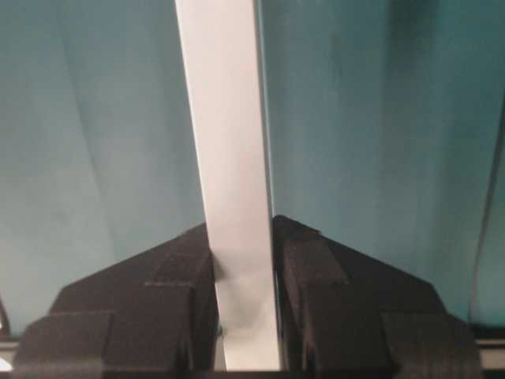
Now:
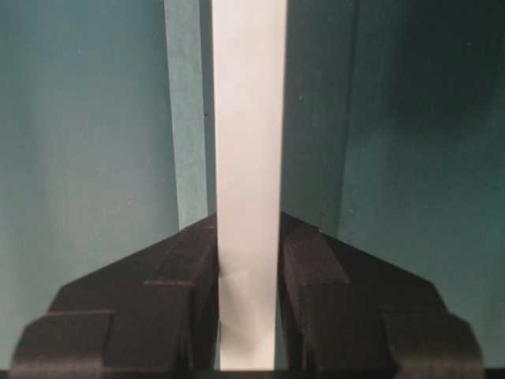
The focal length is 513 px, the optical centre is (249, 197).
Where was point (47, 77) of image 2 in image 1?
out of view
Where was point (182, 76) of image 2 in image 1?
out of view
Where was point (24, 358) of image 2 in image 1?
on the gripper
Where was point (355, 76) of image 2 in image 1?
out of view
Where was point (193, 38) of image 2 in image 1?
out of view
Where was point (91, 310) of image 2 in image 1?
on the gripper
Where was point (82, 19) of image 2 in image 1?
out of view
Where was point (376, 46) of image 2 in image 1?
out of view
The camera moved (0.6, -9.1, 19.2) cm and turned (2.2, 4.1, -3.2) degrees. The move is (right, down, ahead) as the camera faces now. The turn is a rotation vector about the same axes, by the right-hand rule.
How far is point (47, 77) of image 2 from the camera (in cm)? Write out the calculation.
Match in image 1: out of view, so can't triangulate
Estimated depth ≈ 18.5 cm
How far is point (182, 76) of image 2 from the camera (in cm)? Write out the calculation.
Match in image 1: out of view, so can't triangulate
Estimated depth ≈ 18.5 cm
